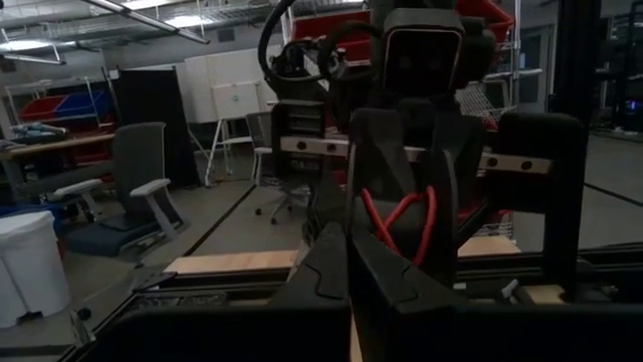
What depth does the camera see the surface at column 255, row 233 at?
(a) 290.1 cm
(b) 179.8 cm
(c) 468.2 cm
a
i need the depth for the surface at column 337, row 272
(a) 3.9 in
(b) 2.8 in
b
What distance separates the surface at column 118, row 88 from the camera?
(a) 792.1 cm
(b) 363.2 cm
b
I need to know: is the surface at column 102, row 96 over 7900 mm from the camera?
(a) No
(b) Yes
a
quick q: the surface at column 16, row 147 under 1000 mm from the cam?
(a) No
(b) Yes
a
